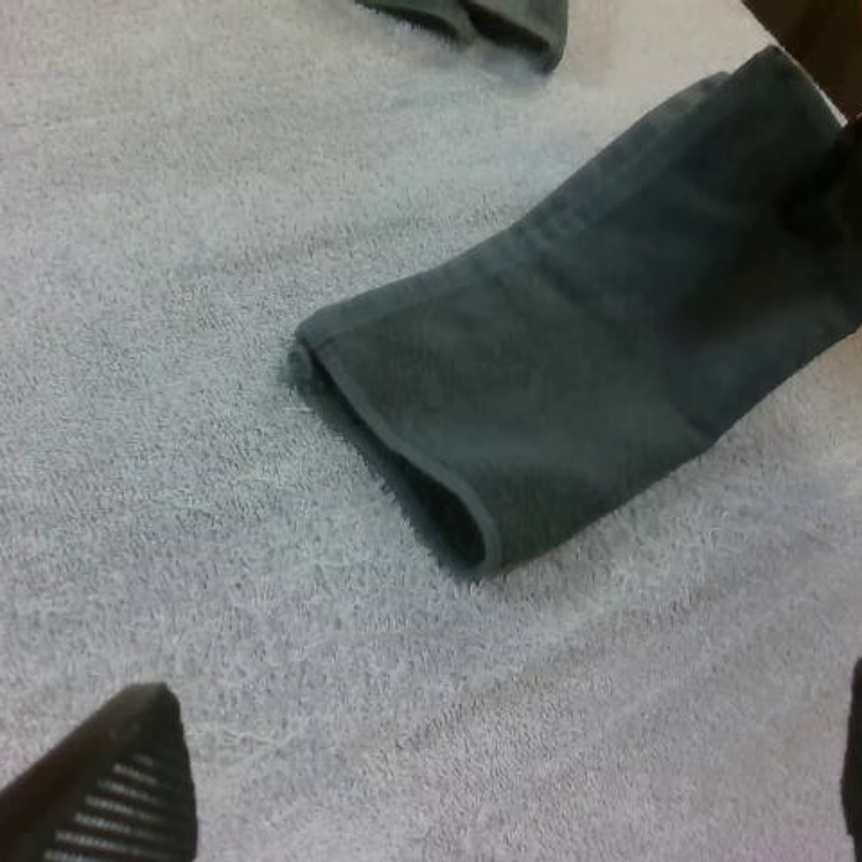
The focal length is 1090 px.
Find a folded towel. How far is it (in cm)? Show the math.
Pixel: (602, 385)
Edges: (545, 201), (702, 452)
Size in the image = √((702 - 545)² + (452 - 201)²) = 296 px
True size ≈ 12.4 cm
Distance = focal length × true size / size in the image = 1090 × 12.4 / 296 = 45.7 cm
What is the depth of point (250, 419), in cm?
36.9
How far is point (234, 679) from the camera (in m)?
0.320
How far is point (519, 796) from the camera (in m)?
0.331
